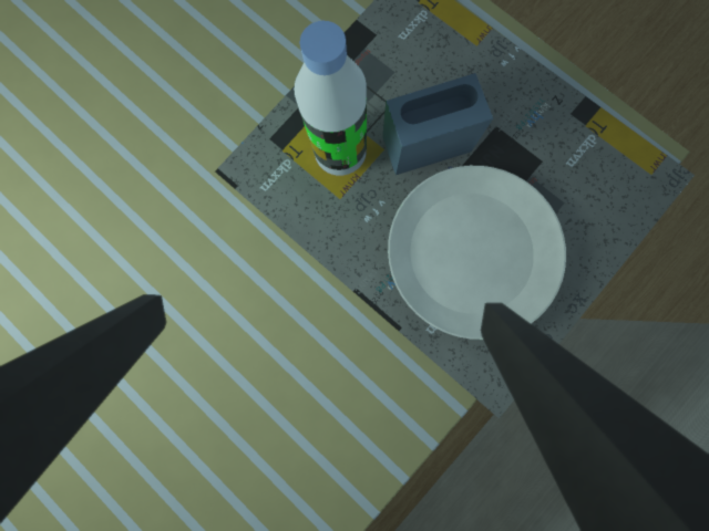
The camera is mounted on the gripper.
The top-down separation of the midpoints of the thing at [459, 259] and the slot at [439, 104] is 13 centimetres.
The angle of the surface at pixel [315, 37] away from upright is 90°.
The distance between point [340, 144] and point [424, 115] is 9 centimetres.
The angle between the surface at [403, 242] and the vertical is 58°.
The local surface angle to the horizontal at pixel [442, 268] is 0°.
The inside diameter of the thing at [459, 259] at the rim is 17 centimetres.
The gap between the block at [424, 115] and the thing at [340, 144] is 2 centimetres.
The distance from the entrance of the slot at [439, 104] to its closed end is 2 centimetres.
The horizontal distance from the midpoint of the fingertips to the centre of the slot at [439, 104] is 20 centimetres.
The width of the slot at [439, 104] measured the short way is 2 centimetres.
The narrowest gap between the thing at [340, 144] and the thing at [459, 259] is 6 centimetres.
